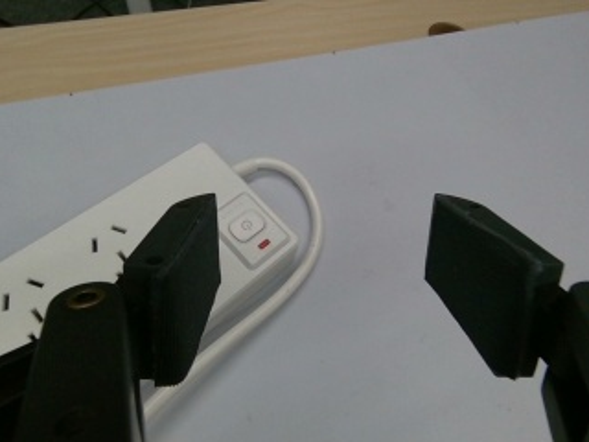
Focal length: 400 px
I need to know: is the point at column 293, row 111 over 20 centimeters from the camera?
yes
The switch at column 247, row 231 and the point at column 453, row 102: which is further from the camera?
Ranking the switch at column 247, row 231 and the point at column 453, row 102 by depth, the farther comes out as the point at column 453, row 102.
Where along the depth axis is the wooden strip at column 184, row 41, counting from the camera?
From where the picture was taken, the wooden strip at column 184, row 41 is about 33.3 centimeters away.
Which is closer to the camera if you compare the point at column 404, row 175 and the white power strip at column 83, row 267?
Depth-wise, of the point at column 404, row 175 and the white power strip at column 83, row 267, the nearer is the white power strip at column 83, row 267.
camera to the point at column 466, row 115 longer than camera to the point at column 427, row 334?
yes
Distance of the point at column 234, row 142 from the lens?
The camera depth at the point at column 234, row 142 is 26.9 centimeters.
